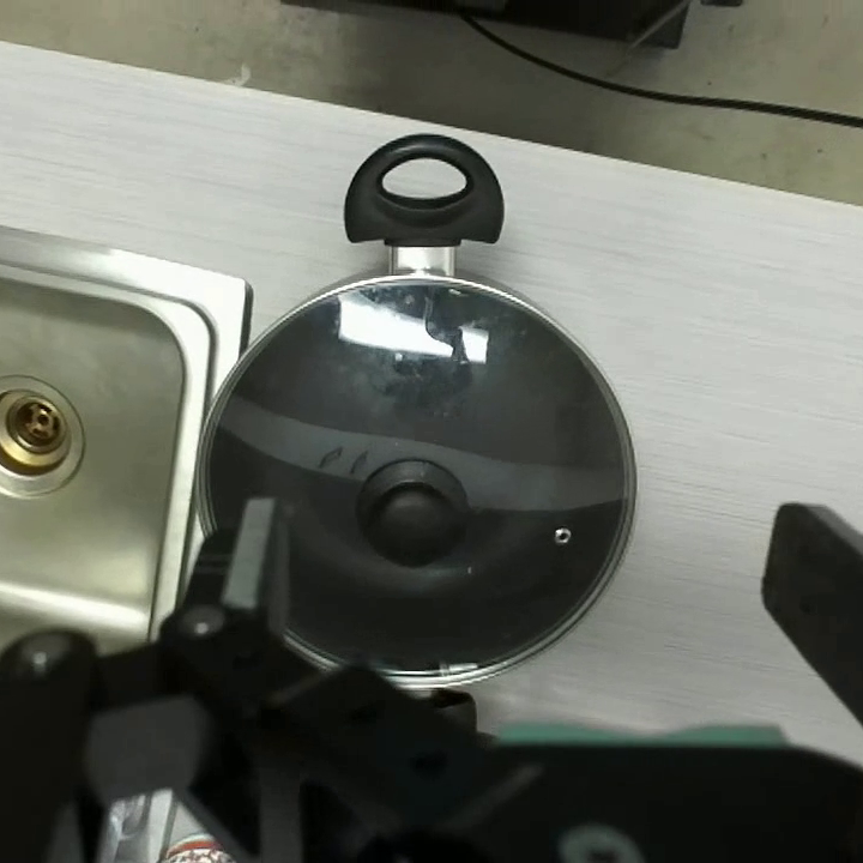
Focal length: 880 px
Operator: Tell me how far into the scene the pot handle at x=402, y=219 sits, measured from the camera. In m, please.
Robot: 0.456m
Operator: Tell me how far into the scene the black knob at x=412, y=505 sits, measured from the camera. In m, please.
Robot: 0.449m
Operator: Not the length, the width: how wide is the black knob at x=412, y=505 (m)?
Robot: 0.057m
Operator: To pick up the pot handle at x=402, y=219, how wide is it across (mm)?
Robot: 77mm
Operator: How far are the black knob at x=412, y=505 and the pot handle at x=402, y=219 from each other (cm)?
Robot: 14.8cm
